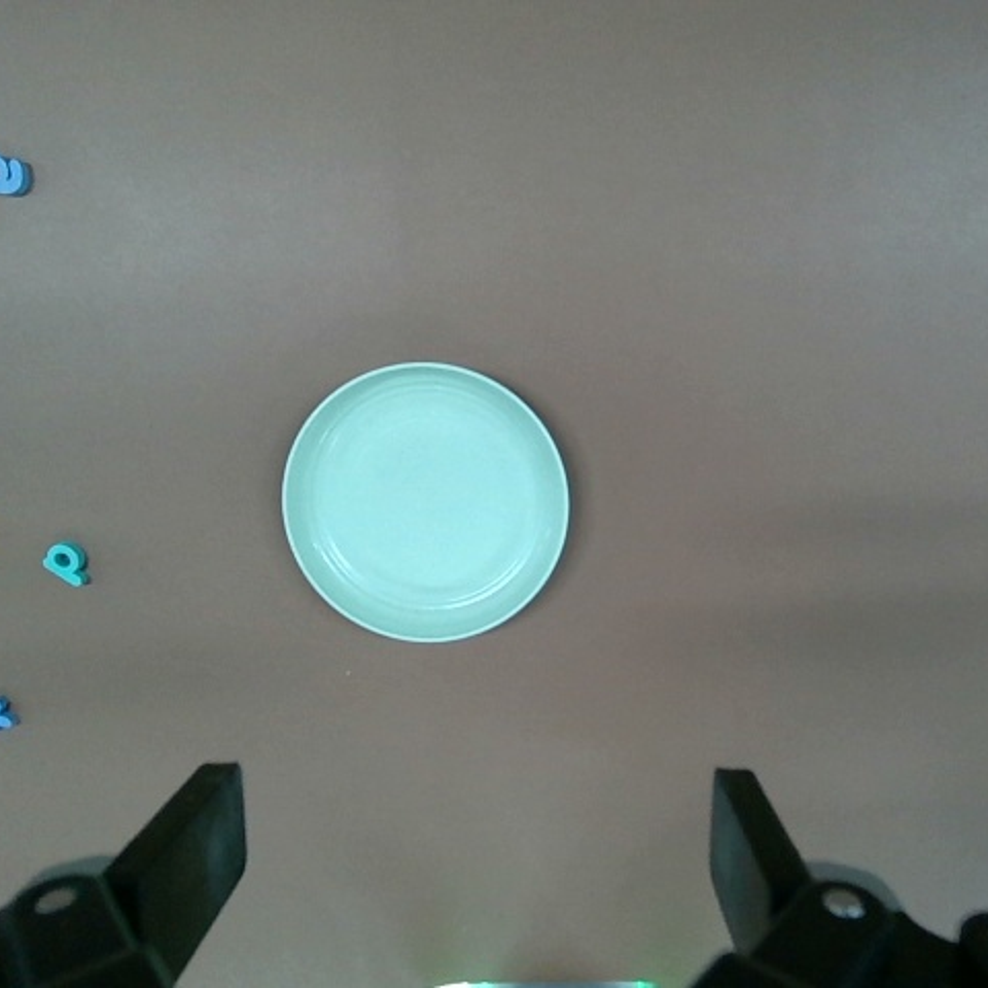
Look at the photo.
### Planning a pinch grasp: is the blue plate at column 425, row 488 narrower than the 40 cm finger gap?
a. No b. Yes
b

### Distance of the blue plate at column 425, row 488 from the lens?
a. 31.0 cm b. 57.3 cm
b

